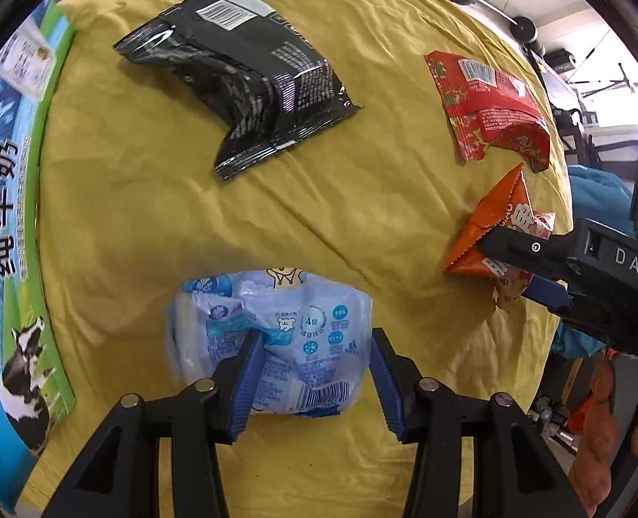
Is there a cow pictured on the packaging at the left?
Yes, there is.
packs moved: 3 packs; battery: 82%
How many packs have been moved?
3 packs
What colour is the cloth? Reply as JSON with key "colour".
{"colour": "yellow"}
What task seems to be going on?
Picking up packaged items
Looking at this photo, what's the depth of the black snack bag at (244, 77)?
87 millimeters.
